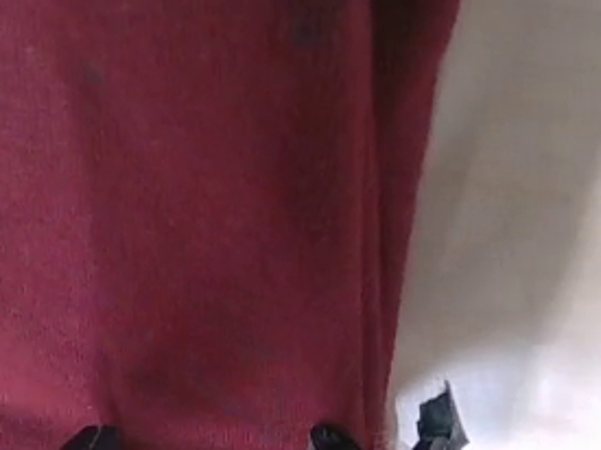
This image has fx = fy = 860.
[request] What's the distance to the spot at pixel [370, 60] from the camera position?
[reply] About 10 cm from the camera.
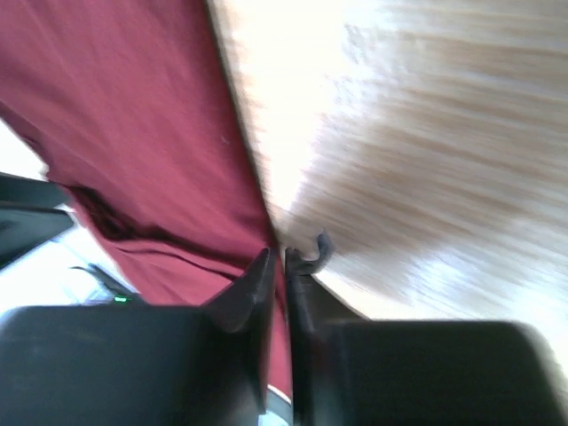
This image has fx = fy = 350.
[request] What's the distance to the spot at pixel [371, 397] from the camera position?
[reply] About 3 cm from the camera.
